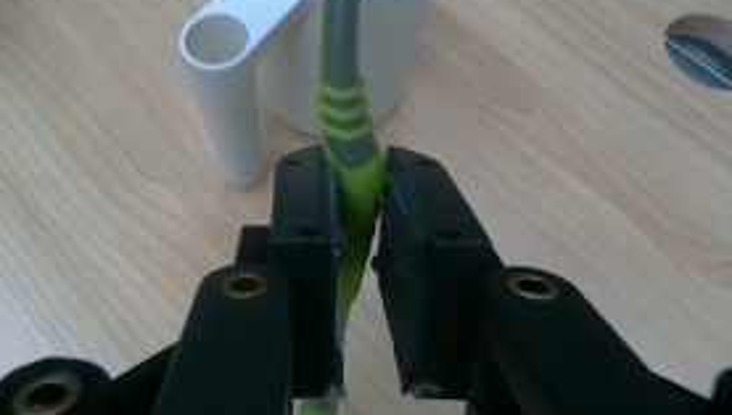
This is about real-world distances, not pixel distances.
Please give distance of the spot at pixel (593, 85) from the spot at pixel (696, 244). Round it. about 0.09 m
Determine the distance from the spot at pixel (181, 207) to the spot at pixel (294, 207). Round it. about 0.18 m
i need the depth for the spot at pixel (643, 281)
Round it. about 0.26 m
